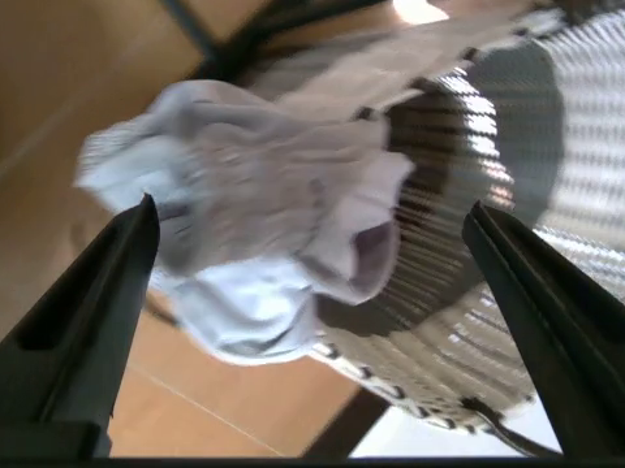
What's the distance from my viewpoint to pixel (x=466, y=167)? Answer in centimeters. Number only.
65.8

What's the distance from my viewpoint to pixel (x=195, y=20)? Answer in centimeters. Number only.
54.8

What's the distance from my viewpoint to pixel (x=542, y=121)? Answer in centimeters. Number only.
55.5

